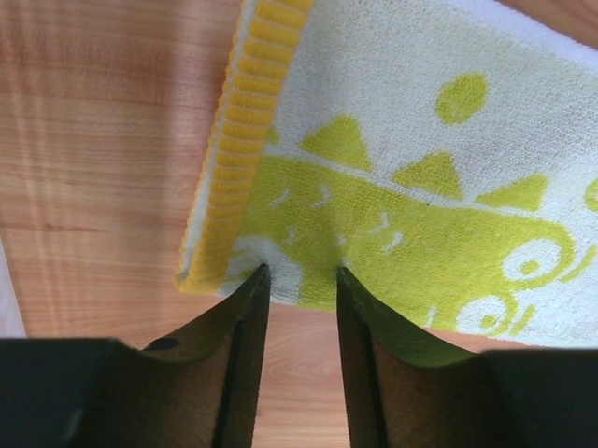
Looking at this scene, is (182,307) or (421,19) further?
(182,307)

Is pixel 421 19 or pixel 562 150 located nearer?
pixel 421 19

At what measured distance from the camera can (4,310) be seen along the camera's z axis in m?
0.150

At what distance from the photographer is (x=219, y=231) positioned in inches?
5.10

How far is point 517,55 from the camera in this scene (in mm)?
103

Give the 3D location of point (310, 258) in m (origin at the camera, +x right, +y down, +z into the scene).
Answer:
(0.002, 0.013, 0.146)

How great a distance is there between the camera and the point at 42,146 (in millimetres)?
112

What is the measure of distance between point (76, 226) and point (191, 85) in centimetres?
7.0

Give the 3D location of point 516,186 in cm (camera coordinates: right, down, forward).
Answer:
(7.5, -1.4, 12.9)

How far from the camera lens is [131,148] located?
0.115 metres

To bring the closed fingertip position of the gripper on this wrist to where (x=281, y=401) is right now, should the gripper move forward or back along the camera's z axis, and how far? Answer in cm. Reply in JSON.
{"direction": "forward", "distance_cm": 7.0}

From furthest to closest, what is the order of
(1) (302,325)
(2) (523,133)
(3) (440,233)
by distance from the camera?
1. (1) (302,325)
2. (3) (440,233)
3. (2) (523,133)

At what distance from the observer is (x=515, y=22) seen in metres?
0.099

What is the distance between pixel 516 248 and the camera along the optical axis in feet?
0.488

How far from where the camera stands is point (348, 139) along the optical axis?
0.381ft

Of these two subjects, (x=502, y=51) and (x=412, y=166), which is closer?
(x=502, y=51)

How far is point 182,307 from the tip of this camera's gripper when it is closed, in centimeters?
5.7

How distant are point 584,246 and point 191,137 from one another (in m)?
0.160

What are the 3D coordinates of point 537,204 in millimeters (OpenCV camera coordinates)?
(87, -8, 135)

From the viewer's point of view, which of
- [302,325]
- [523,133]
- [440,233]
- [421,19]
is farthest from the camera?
[302,325]

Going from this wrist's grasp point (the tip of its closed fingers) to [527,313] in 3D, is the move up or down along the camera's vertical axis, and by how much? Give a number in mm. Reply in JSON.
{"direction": "down", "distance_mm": 21}

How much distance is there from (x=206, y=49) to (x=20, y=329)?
15.1 cm

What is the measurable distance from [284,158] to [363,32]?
0.043 m

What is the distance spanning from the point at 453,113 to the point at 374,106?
25 mm

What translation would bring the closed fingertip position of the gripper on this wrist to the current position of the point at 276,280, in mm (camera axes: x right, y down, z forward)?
(-11, 2, 2)

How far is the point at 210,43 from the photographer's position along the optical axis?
0.323ft

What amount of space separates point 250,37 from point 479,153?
8.2 cm
